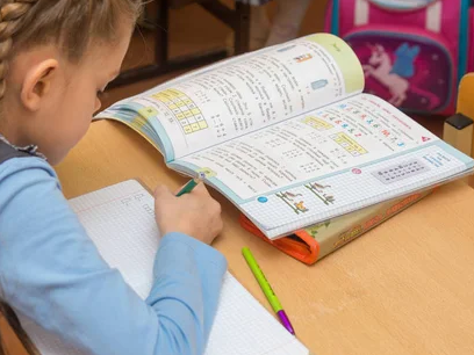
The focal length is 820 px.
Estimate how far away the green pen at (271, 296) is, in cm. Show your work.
Edge pixels: (243, 247), (292, 335)
Real span across the line of sight ≈ 10.8 cm
Span in the image = √((292 − 243)² + (335 − 247)²) = 101 px
Depth = focal length × real span / span in the image = 820 × 10.8 / 101 = 87.7 cm
